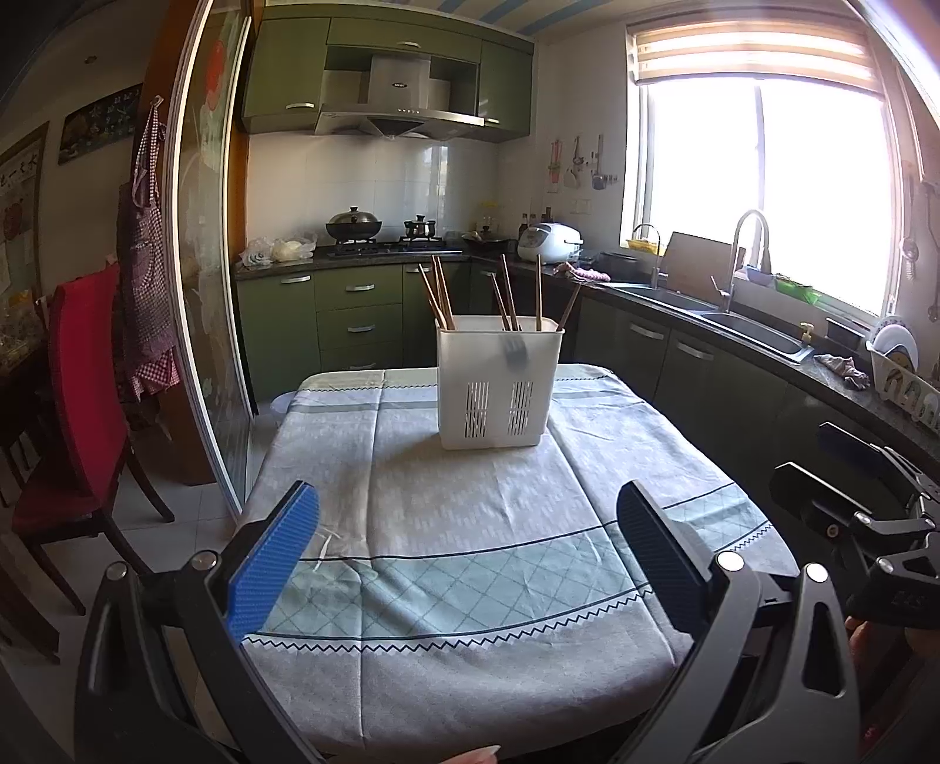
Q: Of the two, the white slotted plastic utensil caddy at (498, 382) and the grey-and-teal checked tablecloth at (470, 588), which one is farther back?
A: It would be the white slotted plastic utensil caddy.
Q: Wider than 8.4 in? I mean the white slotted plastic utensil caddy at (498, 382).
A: nope
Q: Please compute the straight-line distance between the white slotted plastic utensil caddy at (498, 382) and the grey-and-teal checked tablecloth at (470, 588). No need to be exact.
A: The distance is about 0.23 m.
